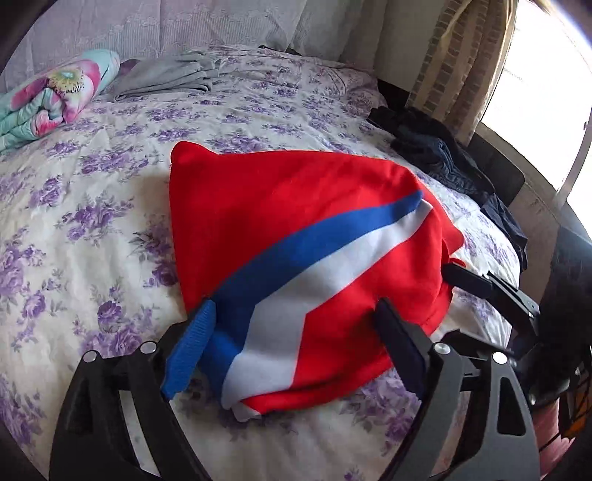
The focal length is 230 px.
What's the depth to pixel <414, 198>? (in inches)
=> About 6.8 inches.
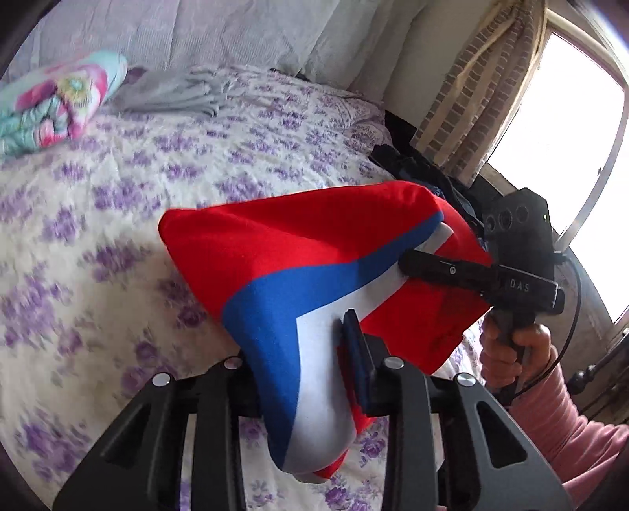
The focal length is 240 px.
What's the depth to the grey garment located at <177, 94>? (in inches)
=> About 15.0 inches.
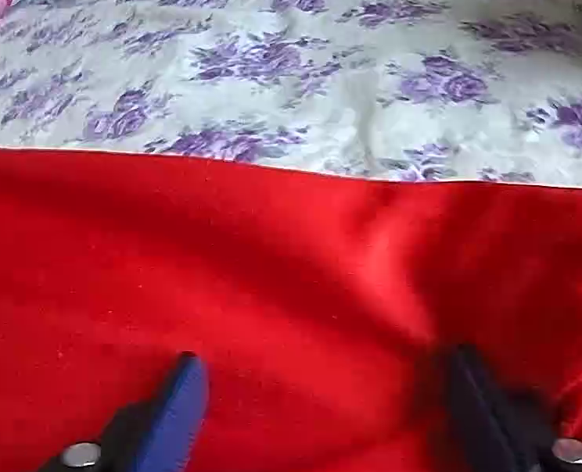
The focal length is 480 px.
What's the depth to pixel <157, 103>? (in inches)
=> About 9.4 inches.
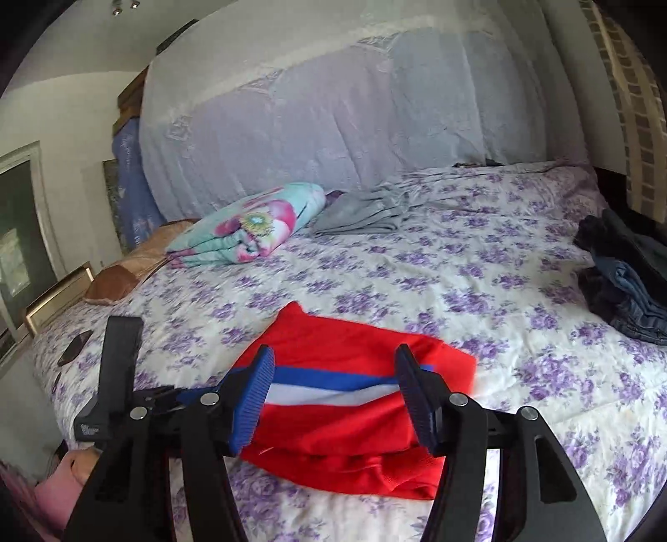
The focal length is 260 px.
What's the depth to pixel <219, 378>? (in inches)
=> About 11.1 inches.
